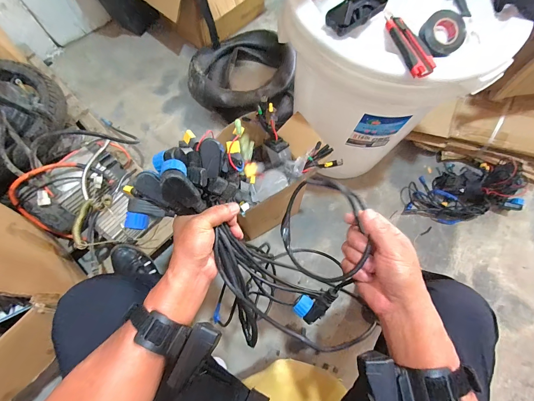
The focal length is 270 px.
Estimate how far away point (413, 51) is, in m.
0.438
